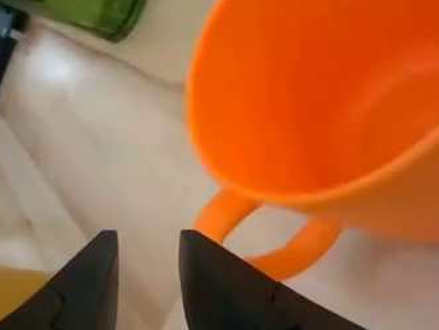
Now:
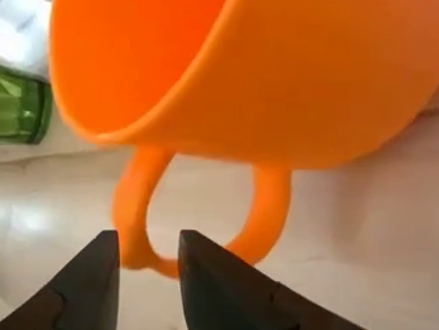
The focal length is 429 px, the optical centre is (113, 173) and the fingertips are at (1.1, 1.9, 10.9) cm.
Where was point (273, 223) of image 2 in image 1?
[312, 258]
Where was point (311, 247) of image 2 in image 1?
[331, 275]
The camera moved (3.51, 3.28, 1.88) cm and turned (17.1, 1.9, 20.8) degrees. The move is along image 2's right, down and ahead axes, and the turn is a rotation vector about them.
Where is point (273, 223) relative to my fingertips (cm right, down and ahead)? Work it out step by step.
Match in image 1: (312, 258)
Lens distortion: small
Without the rotation = (312, 258) rotated by (-17.1, -1.9, -20.8) degrees = (353, 315)
Parallax in y = 315 - 223 = 92 px
Pixels from centre = 315 - 173 = 142 px
Depth = (focal length * move down - pixels from centre * move ahead) / parallax = (429 * 3.28 - 142 * 1.88) / 92 = (1407.12 - 266.96) / 92 = 1140.16 / 92 = 12.4 cm
Right of the camera = (x - centre x) * depth / focal length = (273 - 113) * 12.4 / 429 = 4.6 cm
Down from the camera = (y - centre y) * depth / focal length = (223 - 173) * 12.4 / 429 = 1.4 cm
From the fingertips = (right, down, depth) - fingertips = (4.6, 1.4, 12.4) - (1.1, 1.9, 10.9) = (3.5, -0.5, 1.5) cm
Between the fingers? no
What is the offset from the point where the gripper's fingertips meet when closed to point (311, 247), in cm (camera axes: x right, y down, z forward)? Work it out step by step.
Match in image 1: (331, 275)
Lens distortion: small
Without the rotation = (331, 275) rotated by (-17.1, -1.9, -20.8) degrees = (380, 325)
Parallax in y = 325 - 247 = 78 px
Pixels from centre = 325 - 173 = 152 px
Depth = (focal length * move down - pixels from centre * move ahead) / parallax = (429 * 3.28 - 152 * 1.88) / 78 = (1407.12 - 285.76) / 78 = 1121.36 / 78 = 14.4 cm
Right of the camera = (x - centre x) * depth / focal length = (311 - 113) * 14.4 / 429 = 6.6 cm
Down from the camera = (y - centre y) * depth / focal length = (247 - 173) * 14.4 / 429 = 2.5 cm
From the fingertips = (right, down, depth) - fingertips = (6.6, 2.5, 14.4) - (1.1, 1.9, 10.9) = (5.5, 0.6, 3.5) cm
Between the fingers? no
